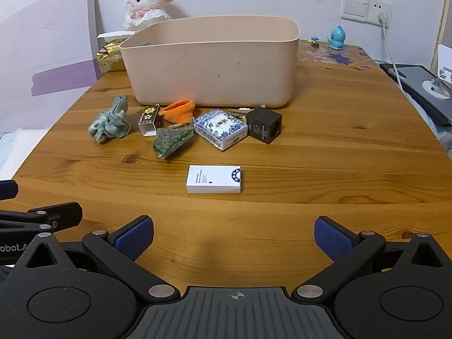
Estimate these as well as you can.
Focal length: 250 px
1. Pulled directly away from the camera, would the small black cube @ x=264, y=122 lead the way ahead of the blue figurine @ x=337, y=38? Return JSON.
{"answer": "no"}
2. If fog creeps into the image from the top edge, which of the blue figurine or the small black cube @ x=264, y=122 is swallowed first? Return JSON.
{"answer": "the blue figurine"}
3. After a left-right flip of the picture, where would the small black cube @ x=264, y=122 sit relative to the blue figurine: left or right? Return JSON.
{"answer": "right"}
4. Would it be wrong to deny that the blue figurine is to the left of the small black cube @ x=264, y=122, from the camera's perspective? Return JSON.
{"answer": "no"}
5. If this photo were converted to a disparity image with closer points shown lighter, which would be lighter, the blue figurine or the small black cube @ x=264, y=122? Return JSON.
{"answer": "the small black cube"}
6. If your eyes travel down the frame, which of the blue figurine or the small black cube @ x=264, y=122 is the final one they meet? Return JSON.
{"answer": "the small black cube"}
